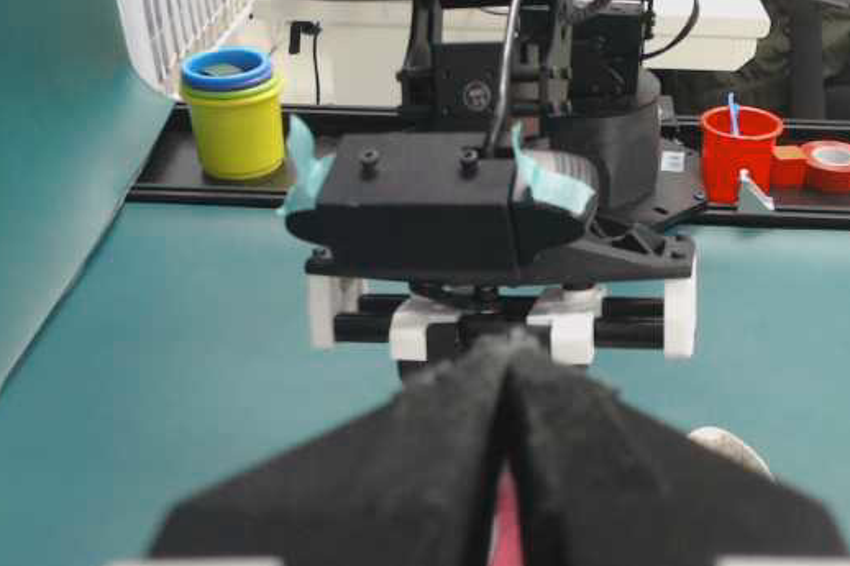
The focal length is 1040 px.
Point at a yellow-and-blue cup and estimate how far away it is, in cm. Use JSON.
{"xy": [232, 110], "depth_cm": 81.1}
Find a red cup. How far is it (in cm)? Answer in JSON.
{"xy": [742, 148], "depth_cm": 80.0}
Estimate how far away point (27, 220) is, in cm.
64.6
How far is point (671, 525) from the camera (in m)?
0.065
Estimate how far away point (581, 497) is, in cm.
6.8
